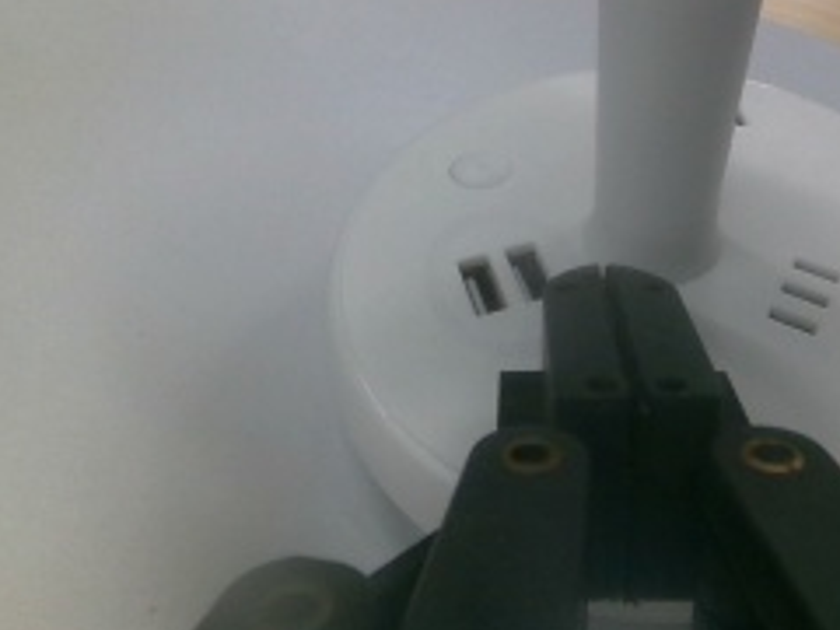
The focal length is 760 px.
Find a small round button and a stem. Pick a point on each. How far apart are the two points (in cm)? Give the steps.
Small round button: at (477, 169), depth: about 14.9 cm
Stem: at (680, 43), depth: about 9.8 cm
Difference in the image plane: about 3.1 cm
Depth difference = 14.9 - 9.8 = 5.1 cm
Total distance = sqrt(difference in the image plane^2 + depth difference^2) = sqrt(3.1^2 + 5.1^2) = 6.0 cm
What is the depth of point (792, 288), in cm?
12.4
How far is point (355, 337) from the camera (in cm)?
12.2
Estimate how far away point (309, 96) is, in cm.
22.3
